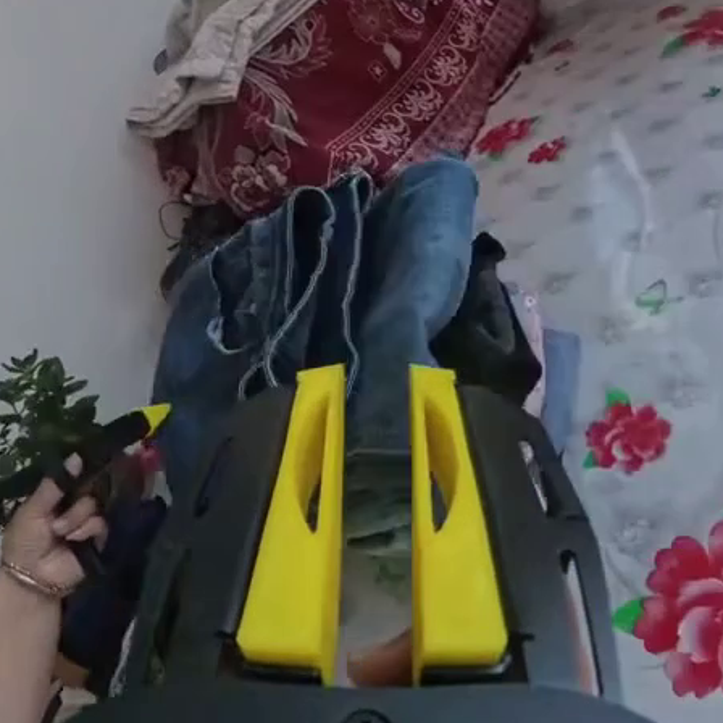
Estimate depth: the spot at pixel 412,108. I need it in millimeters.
1095 millimeters

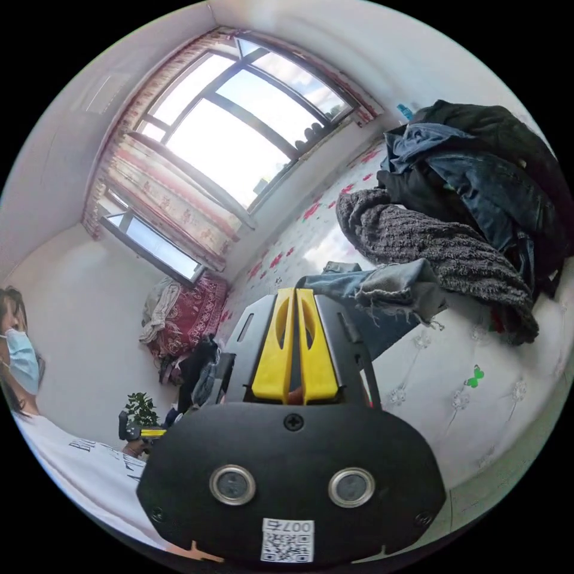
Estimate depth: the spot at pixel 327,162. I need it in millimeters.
1531 millimeters

